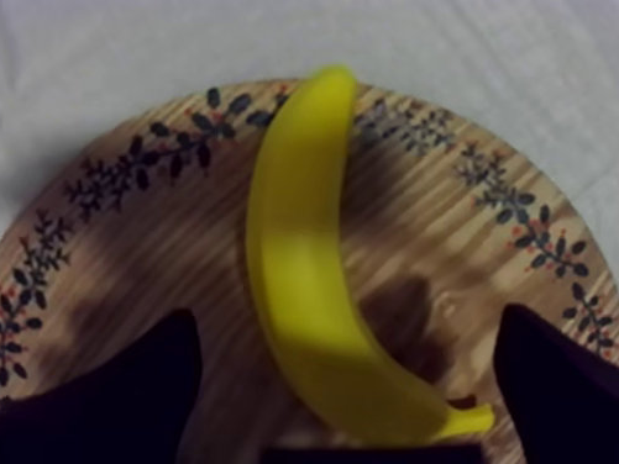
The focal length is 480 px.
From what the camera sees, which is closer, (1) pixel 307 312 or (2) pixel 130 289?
(1) pixel 307 312

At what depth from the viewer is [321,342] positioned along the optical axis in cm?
15.8

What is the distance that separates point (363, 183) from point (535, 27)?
12.2 cm

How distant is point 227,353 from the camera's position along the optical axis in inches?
7.27

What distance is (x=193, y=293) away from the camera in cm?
18.2

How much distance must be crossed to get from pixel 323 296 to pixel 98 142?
0.345 ft

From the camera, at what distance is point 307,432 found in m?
0.19

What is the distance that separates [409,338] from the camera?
0.627 feet

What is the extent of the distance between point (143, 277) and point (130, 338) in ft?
0.09

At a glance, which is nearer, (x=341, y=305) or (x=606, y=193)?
(x=341, y=305)

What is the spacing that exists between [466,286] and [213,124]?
12.1 centimetres

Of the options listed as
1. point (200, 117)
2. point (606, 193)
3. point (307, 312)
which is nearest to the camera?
point (307, 312)

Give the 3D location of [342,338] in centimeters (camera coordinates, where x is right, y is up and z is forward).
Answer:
(1.1, -3.6, 15.8)

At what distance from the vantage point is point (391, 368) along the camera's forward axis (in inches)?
6.56

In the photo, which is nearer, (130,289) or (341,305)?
(341,305)

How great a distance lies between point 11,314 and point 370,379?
0.15m

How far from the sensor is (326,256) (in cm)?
15.7

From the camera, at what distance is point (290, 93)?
17.8 centimetres

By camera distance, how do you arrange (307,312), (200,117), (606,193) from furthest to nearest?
(606,193) → (200,117) → (307,312)

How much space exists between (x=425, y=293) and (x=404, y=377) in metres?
0.04

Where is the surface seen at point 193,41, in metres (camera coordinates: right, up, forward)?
(-0.050, 0.080, 0.186)

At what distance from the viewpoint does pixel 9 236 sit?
0.17 metres

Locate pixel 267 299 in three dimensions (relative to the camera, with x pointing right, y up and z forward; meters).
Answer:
(-0.014, -0.022, 0.158)
